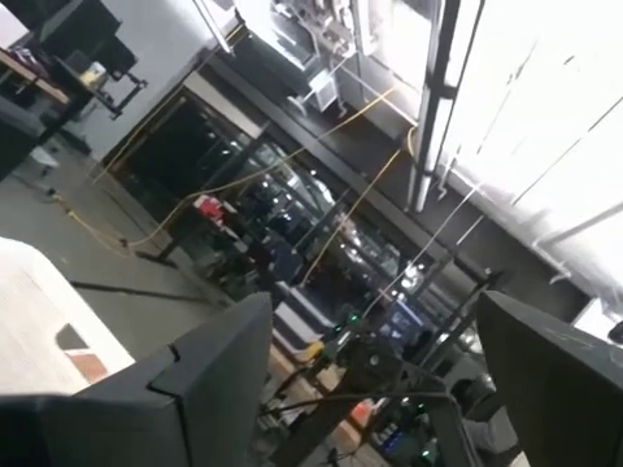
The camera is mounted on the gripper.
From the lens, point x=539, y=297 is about 4.3 meters away.
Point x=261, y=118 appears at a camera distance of 5.2 meters.
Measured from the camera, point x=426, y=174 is 3.3 meters away.
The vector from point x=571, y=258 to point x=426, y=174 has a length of 2.0 meters.
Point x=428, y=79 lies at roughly 2.1 meters from the camera.
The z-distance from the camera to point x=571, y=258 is 4.0 meters.
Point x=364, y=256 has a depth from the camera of 4.6 meters.
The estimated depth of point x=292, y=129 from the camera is 5.1 meters.
